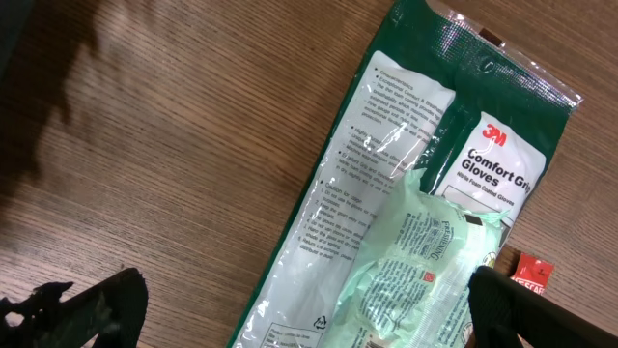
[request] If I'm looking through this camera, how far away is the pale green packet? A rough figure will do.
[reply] Approximately 15 centimeters.
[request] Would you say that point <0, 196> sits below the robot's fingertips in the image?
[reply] No.
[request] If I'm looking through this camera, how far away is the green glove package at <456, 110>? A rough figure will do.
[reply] Approximately 18 centimeters.
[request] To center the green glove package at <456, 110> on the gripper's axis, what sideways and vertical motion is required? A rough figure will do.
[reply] Move the gripper 8 centimeters to the right and 3 centimeters up.
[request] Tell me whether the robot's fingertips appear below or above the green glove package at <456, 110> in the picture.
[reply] The robot's fingertips appear below the green glove package at <456, 110> in the picture.
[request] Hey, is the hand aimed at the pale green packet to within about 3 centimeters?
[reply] No.
